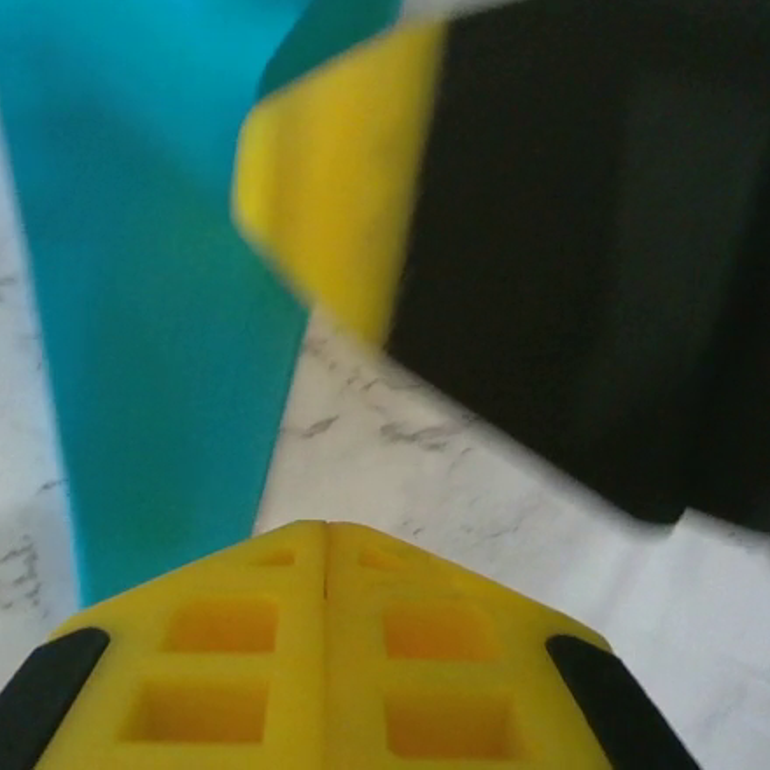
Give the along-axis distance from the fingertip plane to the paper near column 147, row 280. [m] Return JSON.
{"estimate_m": 0.019}

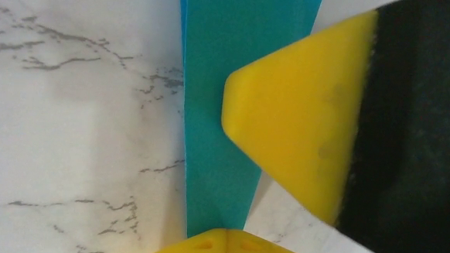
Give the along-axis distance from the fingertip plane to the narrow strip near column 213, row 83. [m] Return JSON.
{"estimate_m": 0.012}

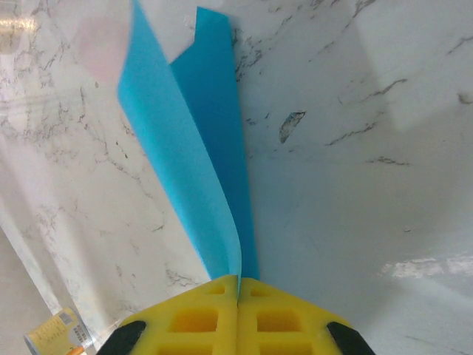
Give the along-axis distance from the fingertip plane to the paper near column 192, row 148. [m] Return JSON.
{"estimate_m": 0.050}

